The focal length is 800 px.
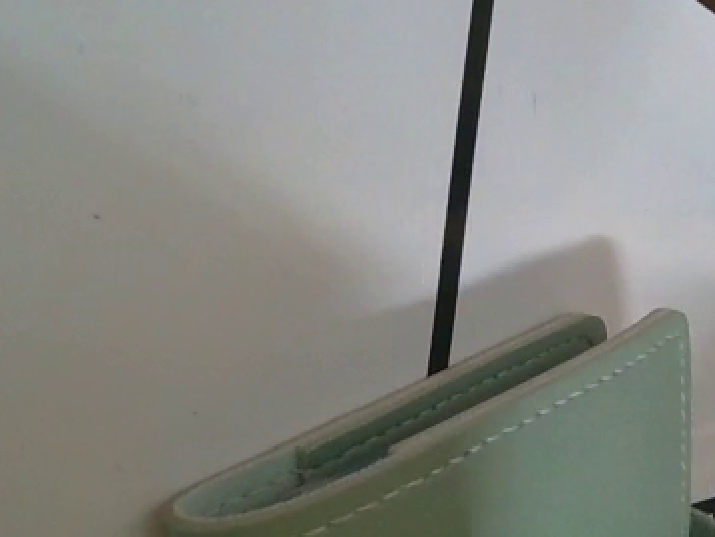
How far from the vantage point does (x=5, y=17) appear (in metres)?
0.069

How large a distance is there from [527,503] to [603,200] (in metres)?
0.054

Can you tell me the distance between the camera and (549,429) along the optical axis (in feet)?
0.315

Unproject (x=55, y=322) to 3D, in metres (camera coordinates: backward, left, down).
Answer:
(-0.073, 0.026, 0.005)

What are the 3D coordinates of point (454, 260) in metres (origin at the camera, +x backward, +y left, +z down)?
(-0.105, -0.013, -0.001)

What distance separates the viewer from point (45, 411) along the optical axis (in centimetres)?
7.3

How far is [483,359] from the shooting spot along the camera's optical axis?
107 millimetres

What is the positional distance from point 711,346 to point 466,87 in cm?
9.0

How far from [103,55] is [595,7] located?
7.7 centimetres

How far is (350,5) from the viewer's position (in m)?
0.091

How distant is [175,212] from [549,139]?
0.195 feet

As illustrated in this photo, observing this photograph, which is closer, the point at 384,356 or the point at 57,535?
the point at 57,535

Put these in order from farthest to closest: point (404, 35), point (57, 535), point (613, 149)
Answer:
point (613, 149) > point (404, 35) > point (57, 535)

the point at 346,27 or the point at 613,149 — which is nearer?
the point at 346,27

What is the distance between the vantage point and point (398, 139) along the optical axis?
97mm

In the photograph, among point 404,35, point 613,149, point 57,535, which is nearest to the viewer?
point 57,535

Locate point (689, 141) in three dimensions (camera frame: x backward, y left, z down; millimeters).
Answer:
(-143, -61, -23)

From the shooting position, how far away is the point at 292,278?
88mm

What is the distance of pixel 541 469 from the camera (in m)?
0.096

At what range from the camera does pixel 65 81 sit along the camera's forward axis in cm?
7.2

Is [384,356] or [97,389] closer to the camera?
[97,389]
